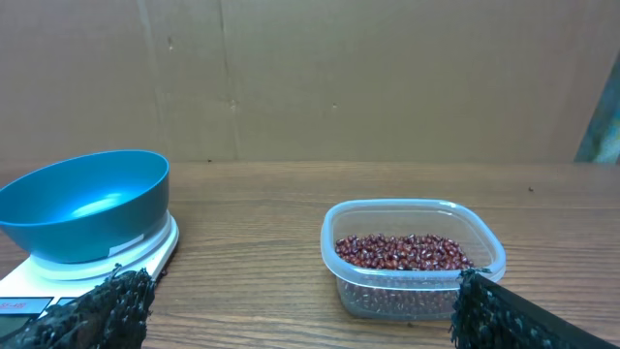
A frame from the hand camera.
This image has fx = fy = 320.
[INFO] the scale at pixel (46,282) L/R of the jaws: left
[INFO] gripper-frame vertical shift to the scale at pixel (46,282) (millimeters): 160 down
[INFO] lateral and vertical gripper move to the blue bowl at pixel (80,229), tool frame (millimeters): 207 left; 94 down
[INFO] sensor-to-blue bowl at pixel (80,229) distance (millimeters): 285
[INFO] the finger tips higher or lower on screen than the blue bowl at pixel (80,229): lower
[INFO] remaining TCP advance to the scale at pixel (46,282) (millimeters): 167
